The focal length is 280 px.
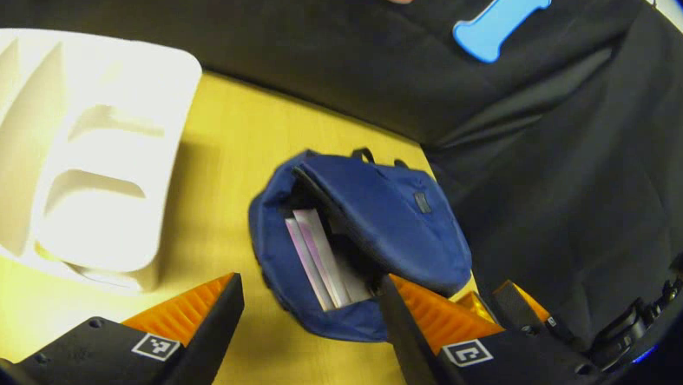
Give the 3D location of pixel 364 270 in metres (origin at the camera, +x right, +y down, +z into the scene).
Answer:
(0.035, 0.128, 0.387)

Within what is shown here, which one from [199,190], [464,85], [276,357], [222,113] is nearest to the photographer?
[276,357]

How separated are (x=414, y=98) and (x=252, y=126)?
39.4 centimetres

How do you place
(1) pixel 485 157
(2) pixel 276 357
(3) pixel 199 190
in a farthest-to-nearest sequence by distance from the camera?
(1) pixel 485 157 > (3) pixel 199 190 > (2) pixel 276 357

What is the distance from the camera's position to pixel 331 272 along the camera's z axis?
360mm

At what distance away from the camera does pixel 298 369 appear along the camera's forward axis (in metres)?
0.295

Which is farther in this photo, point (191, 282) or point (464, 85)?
point (464, 85)

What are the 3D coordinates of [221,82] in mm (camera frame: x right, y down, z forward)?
(-255, -266, 511)

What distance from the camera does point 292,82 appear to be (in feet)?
1.804

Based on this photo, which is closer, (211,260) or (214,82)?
(211,260)

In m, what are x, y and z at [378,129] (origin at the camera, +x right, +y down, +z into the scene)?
(0.108, -0.200, 0.766)

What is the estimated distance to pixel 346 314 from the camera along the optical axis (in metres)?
0.342

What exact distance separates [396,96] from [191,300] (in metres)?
0.639

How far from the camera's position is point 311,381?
0.955 ft

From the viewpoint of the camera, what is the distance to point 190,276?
0.986 ft

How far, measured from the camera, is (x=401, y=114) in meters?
0.690

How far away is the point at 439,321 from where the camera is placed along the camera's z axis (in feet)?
0.311

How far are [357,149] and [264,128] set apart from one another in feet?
0.743

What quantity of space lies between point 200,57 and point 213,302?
549 mm

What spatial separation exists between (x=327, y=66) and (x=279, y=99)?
0.146 m

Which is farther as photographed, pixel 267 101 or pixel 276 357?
pixel 267 101

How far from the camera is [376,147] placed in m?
0.706

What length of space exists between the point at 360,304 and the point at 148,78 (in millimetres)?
402
